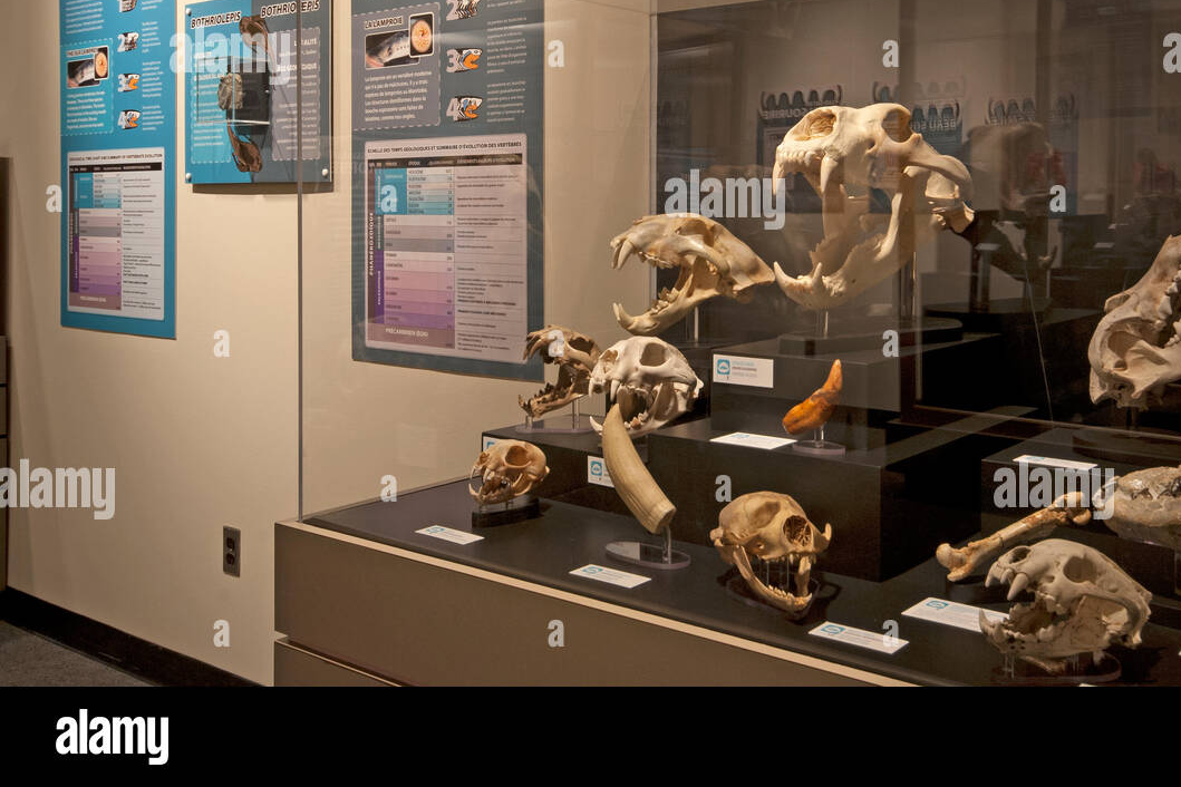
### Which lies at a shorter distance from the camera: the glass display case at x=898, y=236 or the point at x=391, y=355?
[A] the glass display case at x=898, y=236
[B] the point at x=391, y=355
[A]

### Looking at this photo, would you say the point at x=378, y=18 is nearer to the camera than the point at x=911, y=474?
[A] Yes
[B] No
[B]

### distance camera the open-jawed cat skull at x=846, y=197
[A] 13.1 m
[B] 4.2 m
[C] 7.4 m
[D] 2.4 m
[D]

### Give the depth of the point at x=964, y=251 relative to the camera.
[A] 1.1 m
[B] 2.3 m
[B]

